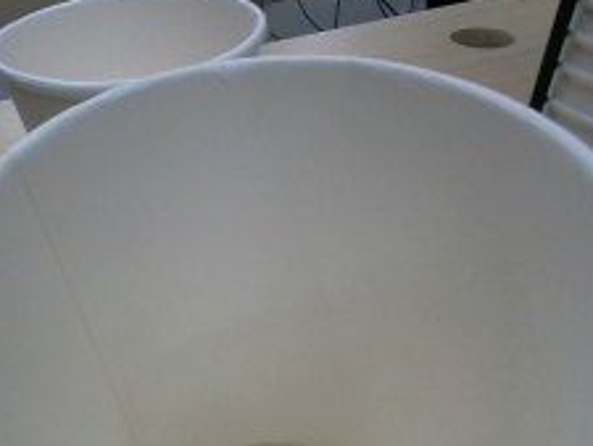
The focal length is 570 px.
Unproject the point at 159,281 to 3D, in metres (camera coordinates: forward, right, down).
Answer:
(0.109, -0.027, 0.011)

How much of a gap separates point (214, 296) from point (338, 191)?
0.115ft

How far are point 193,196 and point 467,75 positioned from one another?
0.363 m

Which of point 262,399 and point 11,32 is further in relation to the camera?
point 11,32

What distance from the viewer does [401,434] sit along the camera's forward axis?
5.03 inches

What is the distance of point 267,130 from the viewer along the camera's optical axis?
0.104 m

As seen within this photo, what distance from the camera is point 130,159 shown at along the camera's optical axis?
0.313 ft

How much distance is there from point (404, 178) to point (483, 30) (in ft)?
1.472

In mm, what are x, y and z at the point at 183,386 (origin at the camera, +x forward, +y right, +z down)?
(129, -27, 38)

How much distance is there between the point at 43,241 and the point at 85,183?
1.2 centimetres

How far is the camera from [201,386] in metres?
0.134

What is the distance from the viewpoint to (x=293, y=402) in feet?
0.485

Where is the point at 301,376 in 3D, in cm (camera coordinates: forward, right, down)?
(14.2, 0.1, 3.8)

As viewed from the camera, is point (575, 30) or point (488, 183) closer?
point (488, 183)

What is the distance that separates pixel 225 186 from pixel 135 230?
19 mm

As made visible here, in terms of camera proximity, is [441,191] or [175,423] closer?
[441,191]

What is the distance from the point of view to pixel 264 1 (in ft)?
5.629

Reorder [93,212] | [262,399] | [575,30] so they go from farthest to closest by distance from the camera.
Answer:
1. [575,30]
2. [262,399]
3. [93,212]

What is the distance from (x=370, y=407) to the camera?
0.135 metres

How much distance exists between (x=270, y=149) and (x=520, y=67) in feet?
1.251

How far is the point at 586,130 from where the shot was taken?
26.8 centimetres

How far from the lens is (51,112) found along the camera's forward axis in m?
0.154

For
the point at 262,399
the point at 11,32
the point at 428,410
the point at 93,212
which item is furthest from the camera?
the point at 11,32
